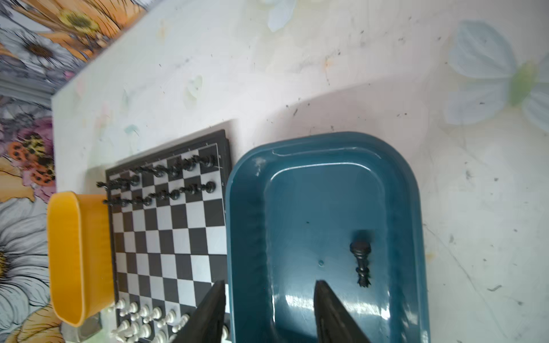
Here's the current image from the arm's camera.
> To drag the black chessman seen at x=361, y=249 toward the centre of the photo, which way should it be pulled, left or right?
left
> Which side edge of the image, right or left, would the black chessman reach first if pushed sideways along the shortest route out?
right
